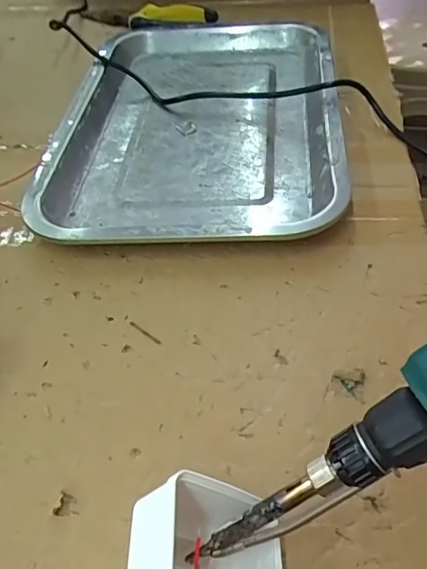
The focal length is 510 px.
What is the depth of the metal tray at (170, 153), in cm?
40.4
